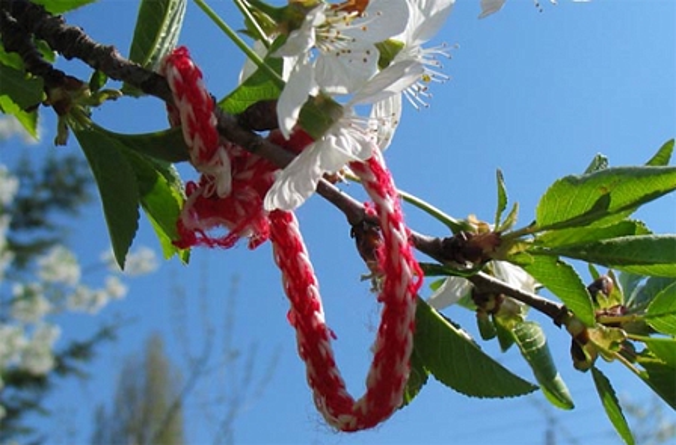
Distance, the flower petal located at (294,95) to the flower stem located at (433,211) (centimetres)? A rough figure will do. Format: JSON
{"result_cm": 4}
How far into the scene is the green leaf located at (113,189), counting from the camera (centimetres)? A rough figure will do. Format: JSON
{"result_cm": 21}
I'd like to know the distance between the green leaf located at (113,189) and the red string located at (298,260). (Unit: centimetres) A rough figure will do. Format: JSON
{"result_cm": 3}
